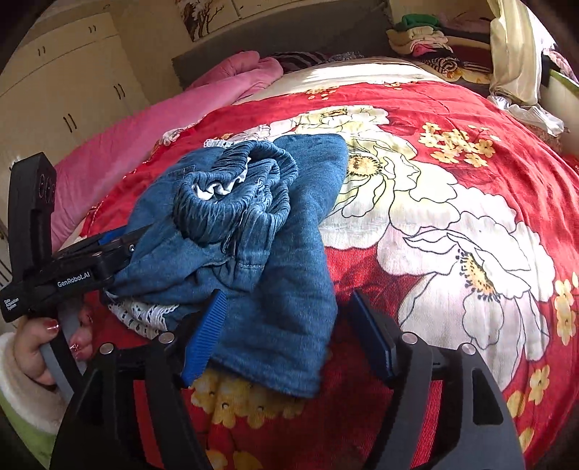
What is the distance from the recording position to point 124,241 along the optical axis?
0.408ft

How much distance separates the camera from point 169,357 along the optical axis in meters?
0.063

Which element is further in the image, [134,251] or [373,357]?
[134,251]

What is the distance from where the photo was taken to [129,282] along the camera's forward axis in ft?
0.375

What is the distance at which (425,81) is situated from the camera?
37.6cm

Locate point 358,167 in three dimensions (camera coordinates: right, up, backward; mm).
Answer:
(66, 66, -194)

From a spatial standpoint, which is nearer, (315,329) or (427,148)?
(315,329)

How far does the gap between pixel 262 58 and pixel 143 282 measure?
2075 millimetres

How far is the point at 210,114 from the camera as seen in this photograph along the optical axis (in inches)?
21.16

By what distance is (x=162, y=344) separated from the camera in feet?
0.222

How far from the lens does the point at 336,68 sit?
864 millimetres

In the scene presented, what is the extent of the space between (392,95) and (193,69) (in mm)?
2260

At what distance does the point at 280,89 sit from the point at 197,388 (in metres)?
0.887

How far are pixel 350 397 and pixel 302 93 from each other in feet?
1.976

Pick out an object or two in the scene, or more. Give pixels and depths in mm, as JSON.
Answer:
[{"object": "red floral bedspread", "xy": [452, 224], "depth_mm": 120}]

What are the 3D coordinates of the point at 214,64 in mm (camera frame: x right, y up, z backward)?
(-703, 1671, -1579)

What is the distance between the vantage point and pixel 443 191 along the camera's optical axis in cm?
14.3

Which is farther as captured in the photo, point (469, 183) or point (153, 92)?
point (153, 92)
